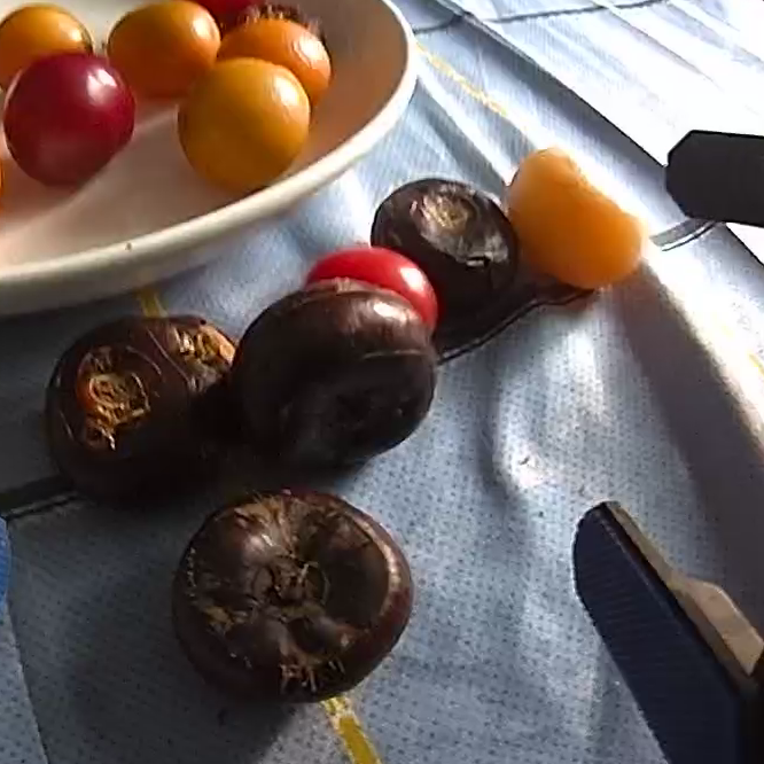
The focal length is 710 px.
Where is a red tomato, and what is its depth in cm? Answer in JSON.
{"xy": [391, 263], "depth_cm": 16.3}
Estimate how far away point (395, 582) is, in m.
0.115
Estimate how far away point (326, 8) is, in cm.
26.9
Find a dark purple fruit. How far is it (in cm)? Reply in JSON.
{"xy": [289, 590], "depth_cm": 11.3}
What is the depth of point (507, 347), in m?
0.177
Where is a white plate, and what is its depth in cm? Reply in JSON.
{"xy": [104, 217], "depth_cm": 19.7}
